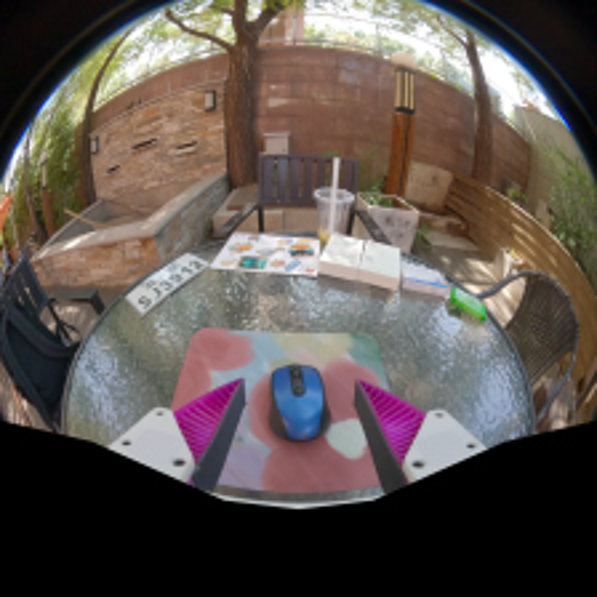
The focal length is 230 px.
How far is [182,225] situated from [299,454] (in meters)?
1.90

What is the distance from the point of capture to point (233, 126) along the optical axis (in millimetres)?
2149

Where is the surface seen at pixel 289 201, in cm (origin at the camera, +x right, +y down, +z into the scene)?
(-4.8, -47.7, 108.6)

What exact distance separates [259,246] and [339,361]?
31.8 cm

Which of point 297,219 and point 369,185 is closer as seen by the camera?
point 297,219

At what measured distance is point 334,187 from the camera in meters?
0.46

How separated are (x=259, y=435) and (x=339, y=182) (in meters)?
1.09

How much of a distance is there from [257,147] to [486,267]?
3215 mm

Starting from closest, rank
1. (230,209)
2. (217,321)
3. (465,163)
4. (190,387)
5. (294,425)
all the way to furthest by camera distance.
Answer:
(294,425), (190,387), (217,321), (230,209), (465,163)

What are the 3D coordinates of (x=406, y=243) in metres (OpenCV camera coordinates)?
(0.831, -0.417, 1.638)

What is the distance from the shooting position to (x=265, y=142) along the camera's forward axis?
2558mm

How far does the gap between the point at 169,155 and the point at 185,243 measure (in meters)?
1.81

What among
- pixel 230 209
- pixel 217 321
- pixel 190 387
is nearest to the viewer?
pixel 190 387

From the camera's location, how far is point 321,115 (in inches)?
92.03

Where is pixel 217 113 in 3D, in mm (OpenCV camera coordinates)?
(-1019, -2302, 2064)

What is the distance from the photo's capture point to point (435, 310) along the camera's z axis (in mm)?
358

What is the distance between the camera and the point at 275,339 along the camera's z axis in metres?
0.31

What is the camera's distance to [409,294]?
1.272 feet

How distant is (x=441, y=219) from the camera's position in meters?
2.46

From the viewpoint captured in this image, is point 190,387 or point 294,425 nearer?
point 294,425

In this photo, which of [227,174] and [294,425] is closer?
[294,425]

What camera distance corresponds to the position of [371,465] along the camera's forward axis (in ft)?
0.60

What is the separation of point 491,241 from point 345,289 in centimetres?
291.5
